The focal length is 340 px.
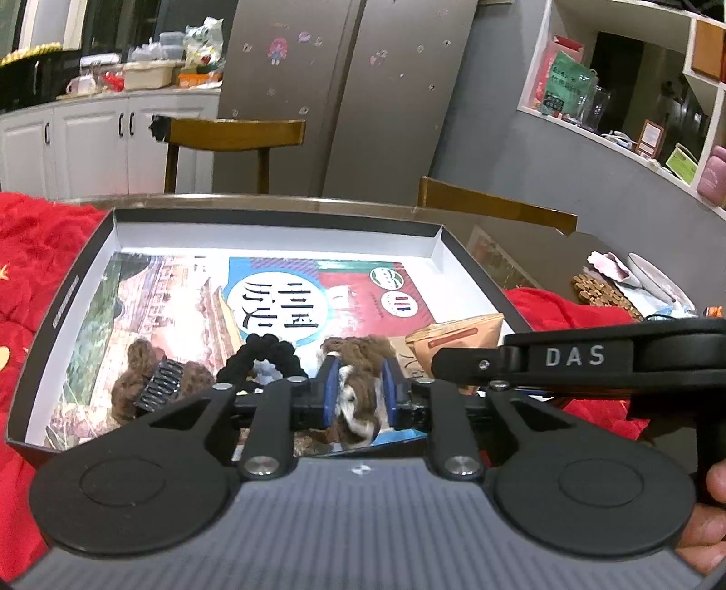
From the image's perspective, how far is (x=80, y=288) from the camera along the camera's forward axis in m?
0.169

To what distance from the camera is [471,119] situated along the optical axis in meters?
1.236

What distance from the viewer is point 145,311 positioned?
0.640ft

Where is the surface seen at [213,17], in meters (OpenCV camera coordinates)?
(-0.792, -1.417, 1.233)

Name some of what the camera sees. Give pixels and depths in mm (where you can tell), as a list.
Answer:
- brown furry hair tie (354, 363)
- history book (282, 295): 244 mm
- black braided band (268, 354)
- shallow box (436, 245): 337 mm

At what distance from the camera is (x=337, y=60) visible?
3.356 feet

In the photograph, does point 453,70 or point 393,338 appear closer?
point 393,338

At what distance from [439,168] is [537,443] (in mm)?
1521

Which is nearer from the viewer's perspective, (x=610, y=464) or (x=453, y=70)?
(x=610, y=464)

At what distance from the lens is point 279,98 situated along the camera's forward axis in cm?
104.9

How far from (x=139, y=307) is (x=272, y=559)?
8.39 inches

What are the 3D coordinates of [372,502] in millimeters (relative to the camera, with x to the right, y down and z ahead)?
(2, 38, 50)

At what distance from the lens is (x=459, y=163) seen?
1.330 metres

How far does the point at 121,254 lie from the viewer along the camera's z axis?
22.5cm

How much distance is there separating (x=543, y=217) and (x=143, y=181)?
5.386 ft

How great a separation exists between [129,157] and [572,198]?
1.795m

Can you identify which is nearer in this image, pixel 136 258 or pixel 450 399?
pixel 450 399

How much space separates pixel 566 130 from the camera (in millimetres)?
852
